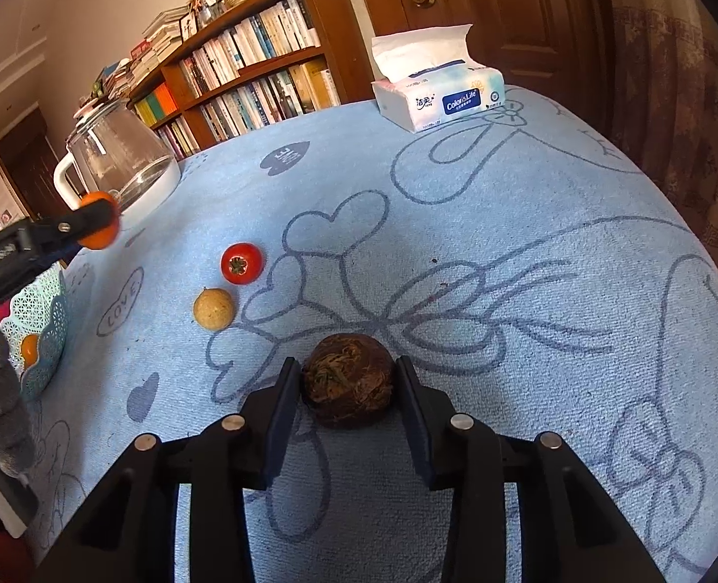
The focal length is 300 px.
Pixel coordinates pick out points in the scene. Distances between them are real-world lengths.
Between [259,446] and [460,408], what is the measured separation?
0.08 meters

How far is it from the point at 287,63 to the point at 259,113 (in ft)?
1.00

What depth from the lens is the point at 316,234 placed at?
202 millimetres

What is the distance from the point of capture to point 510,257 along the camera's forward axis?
0.488 ft

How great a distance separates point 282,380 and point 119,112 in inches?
17.70

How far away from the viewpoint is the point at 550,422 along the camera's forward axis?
95 mm

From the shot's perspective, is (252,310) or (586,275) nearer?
(586,275)

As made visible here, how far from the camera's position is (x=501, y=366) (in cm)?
11.6

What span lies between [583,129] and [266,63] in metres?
1.03

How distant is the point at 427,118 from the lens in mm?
261

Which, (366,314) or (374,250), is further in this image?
(374,250)

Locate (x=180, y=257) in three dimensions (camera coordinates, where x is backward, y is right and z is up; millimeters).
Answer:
(-239, -160, 31)

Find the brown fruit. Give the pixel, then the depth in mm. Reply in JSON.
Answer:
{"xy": [347, 381], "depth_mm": 103}

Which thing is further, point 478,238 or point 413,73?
point 413,73

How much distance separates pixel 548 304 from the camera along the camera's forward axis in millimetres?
127

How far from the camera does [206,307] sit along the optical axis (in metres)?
0.16

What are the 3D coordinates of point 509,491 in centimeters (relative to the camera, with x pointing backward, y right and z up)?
(-8.4, 5.6, -7.4)

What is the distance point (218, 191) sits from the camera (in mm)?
304
